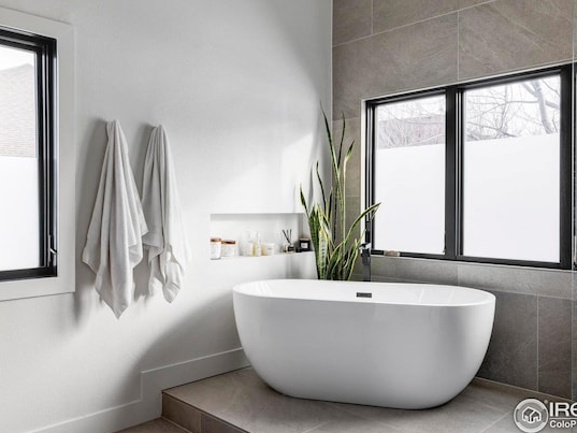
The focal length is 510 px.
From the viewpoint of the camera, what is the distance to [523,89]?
3155 millimetres

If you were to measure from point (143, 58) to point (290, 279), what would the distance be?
1.70 meters

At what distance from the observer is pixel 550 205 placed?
3.00 m

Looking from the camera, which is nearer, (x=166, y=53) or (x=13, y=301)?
(x=13, y=301)

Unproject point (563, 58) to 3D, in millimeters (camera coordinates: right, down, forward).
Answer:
(1567, -900, 2870)

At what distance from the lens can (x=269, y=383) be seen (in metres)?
2.94

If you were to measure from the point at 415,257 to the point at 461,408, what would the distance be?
1158mm

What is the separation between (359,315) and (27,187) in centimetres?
179

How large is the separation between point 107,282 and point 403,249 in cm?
210

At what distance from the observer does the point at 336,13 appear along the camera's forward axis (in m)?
4.09

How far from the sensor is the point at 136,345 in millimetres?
2915

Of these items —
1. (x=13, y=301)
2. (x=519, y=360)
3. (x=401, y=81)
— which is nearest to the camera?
(x=13, y=301)

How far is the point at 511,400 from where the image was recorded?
9.63 ft

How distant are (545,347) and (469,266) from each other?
66 cm

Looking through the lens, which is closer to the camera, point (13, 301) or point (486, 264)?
point (13, 301)

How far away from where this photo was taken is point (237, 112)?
3.44m

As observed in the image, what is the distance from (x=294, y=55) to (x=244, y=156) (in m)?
0.94

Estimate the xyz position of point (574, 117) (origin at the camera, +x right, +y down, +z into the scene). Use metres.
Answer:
(0.78, -0.27, 1.37)

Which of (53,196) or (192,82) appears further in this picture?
(192,82)

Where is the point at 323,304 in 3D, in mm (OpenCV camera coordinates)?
(188, 465, 2675)

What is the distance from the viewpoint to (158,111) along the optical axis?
3.00 m

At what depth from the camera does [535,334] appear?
298cm

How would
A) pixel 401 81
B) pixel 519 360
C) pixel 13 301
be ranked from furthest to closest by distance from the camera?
1. pixel 401 81
2. pixel 519 360
3. pixel 13 301
